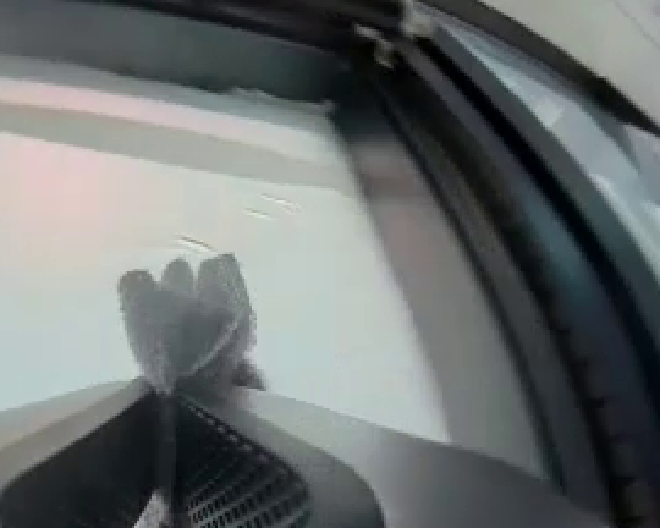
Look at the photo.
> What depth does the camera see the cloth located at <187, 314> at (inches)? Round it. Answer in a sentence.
Seen from the camera, the cloth located at <187, 314> lies at a depth of 4 inches.
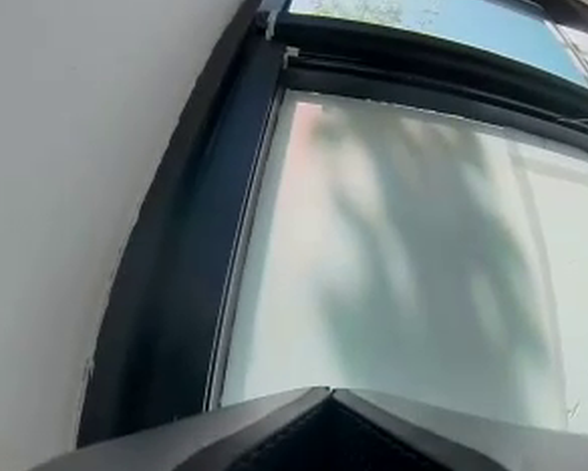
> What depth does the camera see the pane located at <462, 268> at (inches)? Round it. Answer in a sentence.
Seen from the camera, the pane located at <462, 268> lies at a depth of 14 inches.
